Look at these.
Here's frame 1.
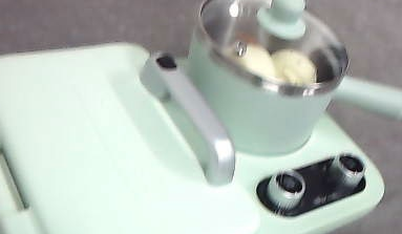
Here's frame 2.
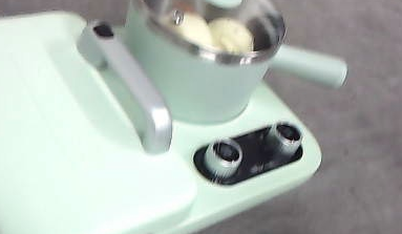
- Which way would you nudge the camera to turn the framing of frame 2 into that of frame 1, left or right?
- Left.
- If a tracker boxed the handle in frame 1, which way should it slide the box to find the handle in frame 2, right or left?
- Left.
